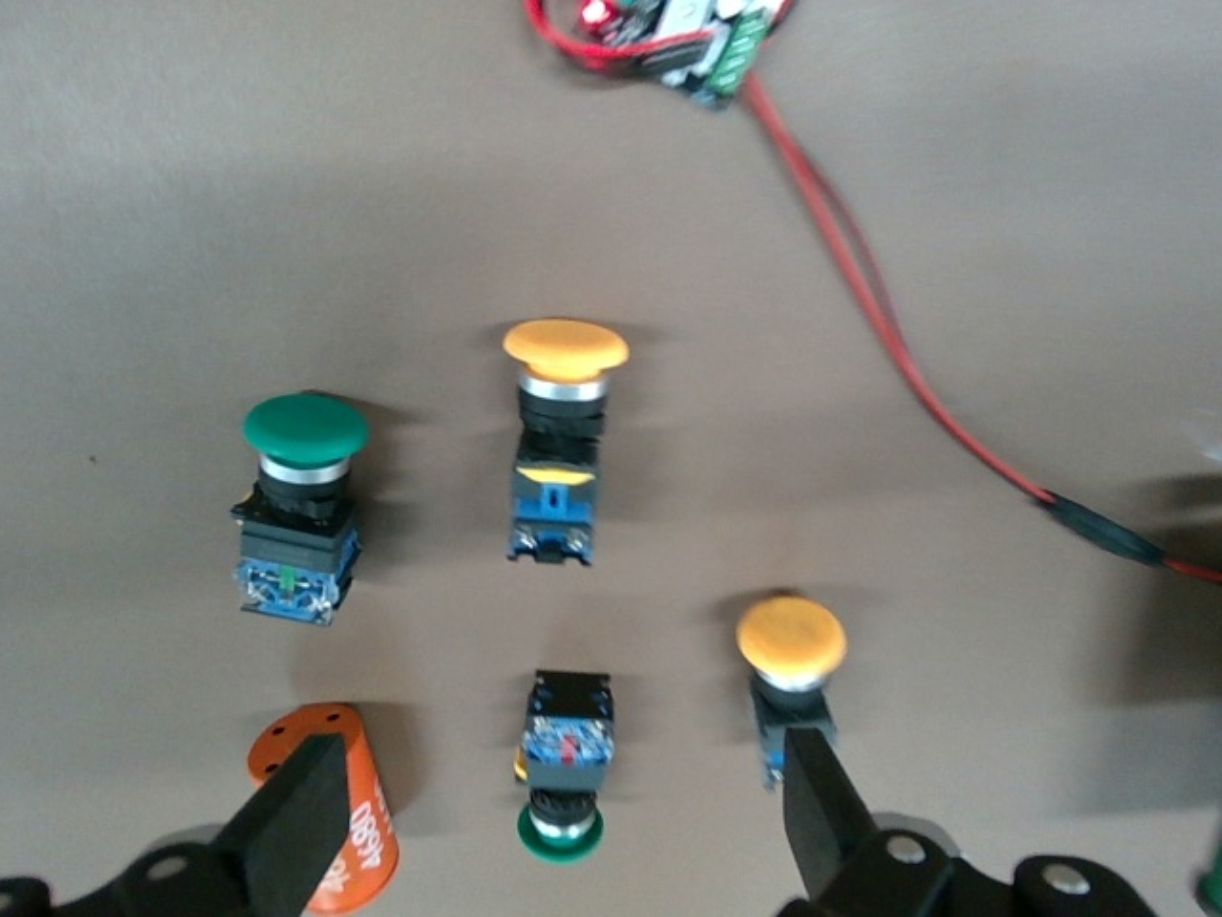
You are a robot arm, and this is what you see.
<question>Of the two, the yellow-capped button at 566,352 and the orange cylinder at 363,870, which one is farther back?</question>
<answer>The farther one is the orange cylinder.</answer>
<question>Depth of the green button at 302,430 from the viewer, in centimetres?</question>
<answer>The depth is 24 cm.</answer>
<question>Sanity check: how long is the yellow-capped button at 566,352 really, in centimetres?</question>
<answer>I'd put the yellow-capped button at 566,352 at 4 cm.</answer>
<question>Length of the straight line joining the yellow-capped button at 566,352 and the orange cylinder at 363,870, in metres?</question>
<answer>roughly 0.24 m</answer>
